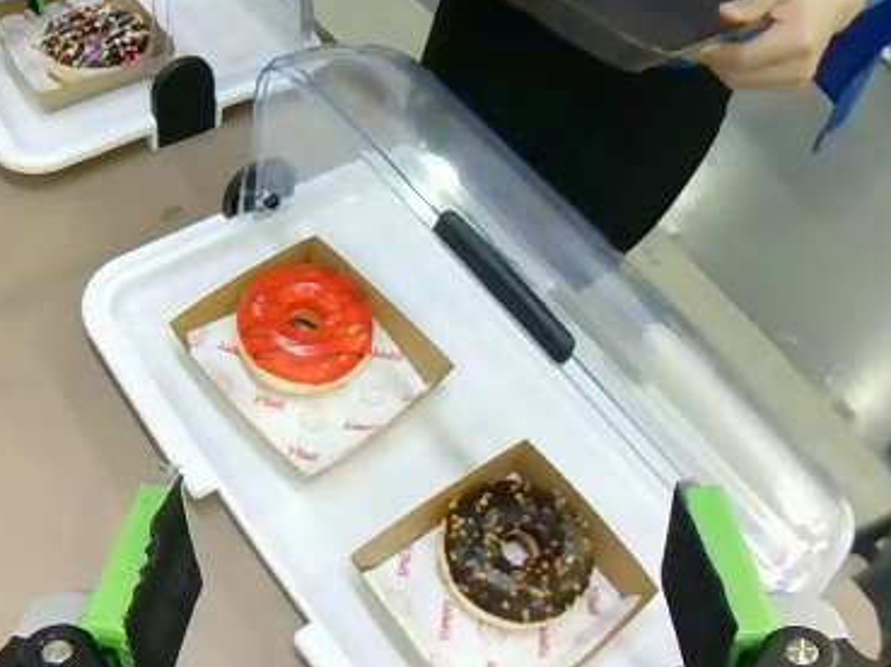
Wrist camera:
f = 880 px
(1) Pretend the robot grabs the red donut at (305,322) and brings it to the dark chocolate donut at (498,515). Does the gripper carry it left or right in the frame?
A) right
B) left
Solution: A
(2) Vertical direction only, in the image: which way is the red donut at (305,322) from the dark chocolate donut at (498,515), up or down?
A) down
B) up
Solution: B
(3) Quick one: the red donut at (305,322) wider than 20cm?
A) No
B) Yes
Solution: A
